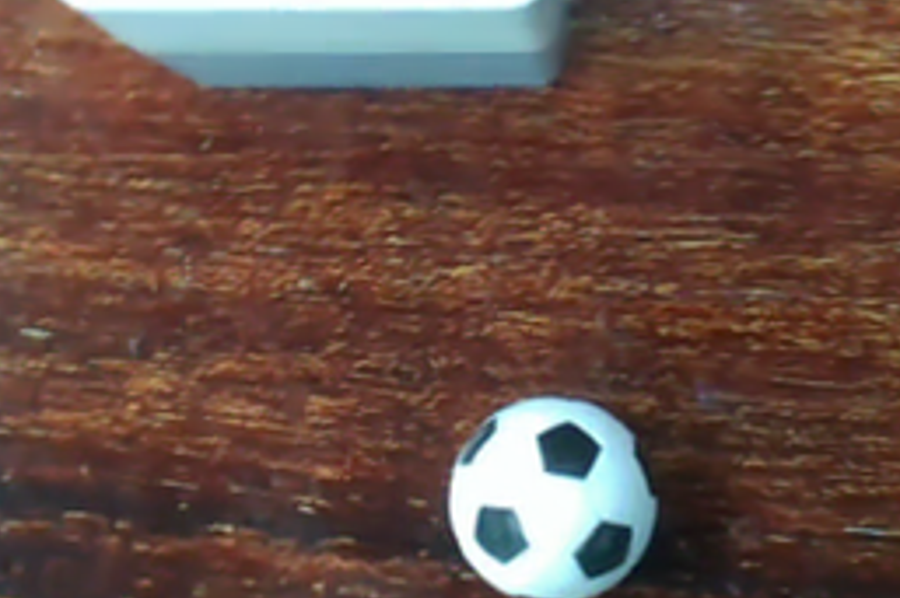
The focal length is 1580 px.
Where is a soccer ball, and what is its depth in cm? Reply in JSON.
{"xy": [551, 508], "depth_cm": 25.9}
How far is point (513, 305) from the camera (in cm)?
29.4
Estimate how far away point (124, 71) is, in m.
0.299
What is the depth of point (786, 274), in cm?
29.1
